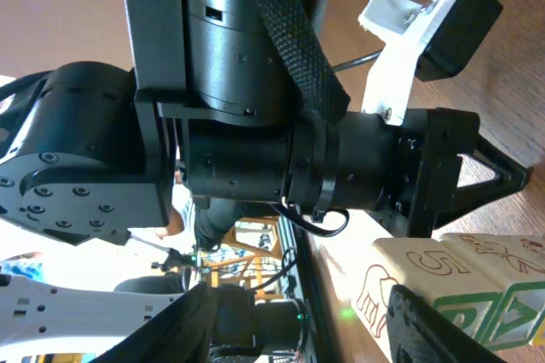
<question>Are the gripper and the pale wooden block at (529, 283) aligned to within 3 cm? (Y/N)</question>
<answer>N</answer>
